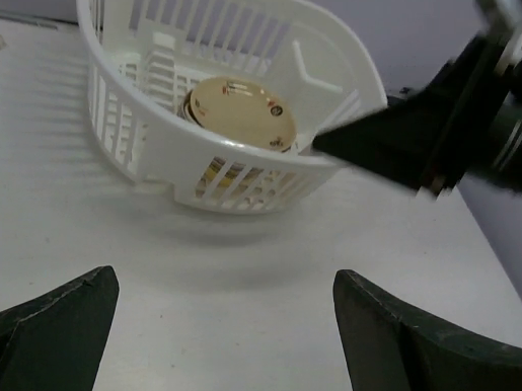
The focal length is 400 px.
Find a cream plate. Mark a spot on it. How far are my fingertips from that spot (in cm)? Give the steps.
Where the fingertips would meet: pixel (223, 277), depth ≈ 14.9 cm
Cream plate: pixel (237, 109), depth ≈ 55.3 cm
Forward = object depth − fingertip depth = 55.3 − 14.9 = 40.4 cm
Right of the fingertips ≈ 0.5 cm
Down from the fingertips ≈ -18.8 cm
Total distance = √(forward² + right² + down²) = √(40.4² + 0.5² + (-18.8)²) = 44.6 cm
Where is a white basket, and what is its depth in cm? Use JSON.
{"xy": [255, 179], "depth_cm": 45.2}
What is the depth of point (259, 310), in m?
0.50
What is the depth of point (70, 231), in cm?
44.8
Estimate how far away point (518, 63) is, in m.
0.24
